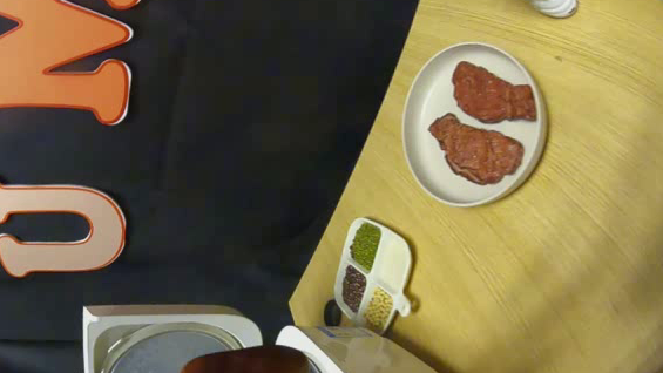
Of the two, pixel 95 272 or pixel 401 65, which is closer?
pixel 401 65

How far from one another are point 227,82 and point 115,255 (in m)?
0.454

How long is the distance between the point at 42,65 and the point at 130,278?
21.54 inches

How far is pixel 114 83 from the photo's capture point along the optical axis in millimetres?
479

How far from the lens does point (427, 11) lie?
0.494 m

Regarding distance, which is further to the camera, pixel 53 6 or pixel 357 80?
pixel 357 80

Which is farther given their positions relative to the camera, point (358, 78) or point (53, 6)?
point (358, 78)

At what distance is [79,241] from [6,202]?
0.179m

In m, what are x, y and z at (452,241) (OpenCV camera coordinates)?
(0.149, 0.066, 0.436)

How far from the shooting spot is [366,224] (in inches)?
23.21

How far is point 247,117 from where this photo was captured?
60.0 centimetres

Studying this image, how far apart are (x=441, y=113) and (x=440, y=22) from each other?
0.519 feet

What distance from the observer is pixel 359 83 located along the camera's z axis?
0.627 metres

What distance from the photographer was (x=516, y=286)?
336mm

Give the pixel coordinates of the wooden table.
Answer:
(581,278)

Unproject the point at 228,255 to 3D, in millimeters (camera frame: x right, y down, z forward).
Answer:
(-217, 164, 758)

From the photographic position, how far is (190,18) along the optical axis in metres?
0.471

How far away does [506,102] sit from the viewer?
36.4cm
